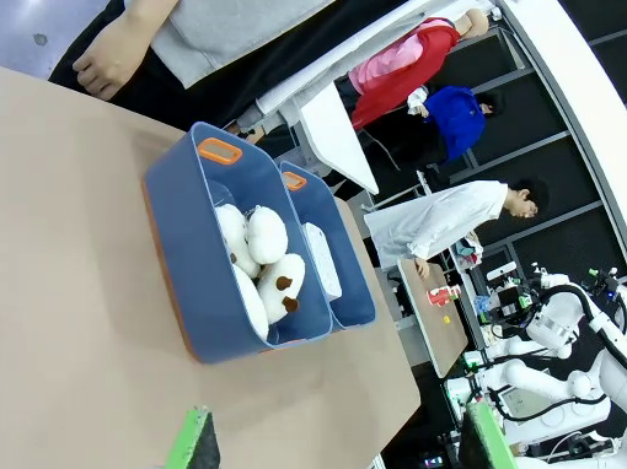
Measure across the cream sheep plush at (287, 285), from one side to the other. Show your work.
Actual size ≈ 5.9 cm
Edges: (260, 295), (303, 280)
Size in the image = √((303 - 260)² + (295 - 280)²) = 46 px
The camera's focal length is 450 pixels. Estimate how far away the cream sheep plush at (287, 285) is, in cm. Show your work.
Depth = focal length · actual size / size in the image = 450 · 5.9 / 46 = 57.7 cm
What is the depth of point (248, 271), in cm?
54.1
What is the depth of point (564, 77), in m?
3.854
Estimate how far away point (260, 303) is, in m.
0.531
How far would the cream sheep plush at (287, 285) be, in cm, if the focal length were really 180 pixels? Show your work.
Depth = focal length · actual size / size in the image = 180 · 5.9 / 46 = 23.1 cm
